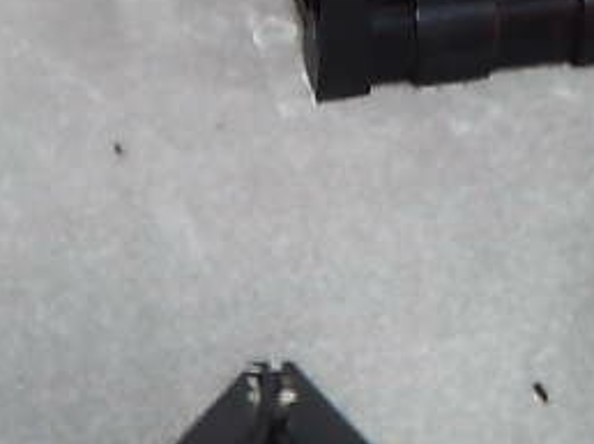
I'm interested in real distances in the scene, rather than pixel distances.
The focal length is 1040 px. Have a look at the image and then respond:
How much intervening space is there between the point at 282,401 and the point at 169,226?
0.146 m

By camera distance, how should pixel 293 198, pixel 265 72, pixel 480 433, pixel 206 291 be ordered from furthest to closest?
1. pixel 265 72
2. pixel 293 198
3. pixel 206 291
4. pixel 480 433

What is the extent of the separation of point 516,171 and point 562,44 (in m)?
0.051

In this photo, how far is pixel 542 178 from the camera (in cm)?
27.6

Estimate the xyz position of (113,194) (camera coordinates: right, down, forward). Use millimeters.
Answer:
(-47, -7, 266)

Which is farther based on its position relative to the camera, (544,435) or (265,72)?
(265,72)

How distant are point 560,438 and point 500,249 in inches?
2.07

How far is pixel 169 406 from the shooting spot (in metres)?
0.224

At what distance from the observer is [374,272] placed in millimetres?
252

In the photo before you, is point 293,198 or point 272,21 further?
point 272,21

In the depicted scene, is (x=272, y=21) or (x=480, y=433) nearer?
(x=480, y=433)

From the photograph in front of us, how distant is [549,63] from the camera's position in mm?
308

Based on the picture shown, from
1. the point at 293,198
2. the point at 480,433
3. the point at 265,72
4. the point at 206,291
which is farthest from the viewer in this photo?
the point at 265,72

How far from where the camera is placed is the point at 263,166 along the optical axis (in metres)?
0.275

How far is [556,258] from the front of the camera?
0.257 m

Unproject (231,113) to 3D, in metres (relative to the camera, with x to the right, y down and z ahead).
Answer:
(-0.018, -0.030, 0.288)

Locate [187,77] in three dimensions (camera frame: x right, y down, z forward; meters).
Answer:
(-0.031, -0.042, 0.298)

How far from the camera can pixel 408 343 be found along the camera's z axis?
238 mm

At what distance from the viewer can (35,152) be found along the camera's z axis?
0.902ft

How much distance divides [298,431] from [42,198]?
16.9cm

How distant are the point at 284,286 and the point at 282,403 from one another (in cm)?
13.1

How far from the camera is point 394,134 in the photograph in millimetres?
286

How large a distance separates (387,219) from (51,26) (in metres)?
0.123
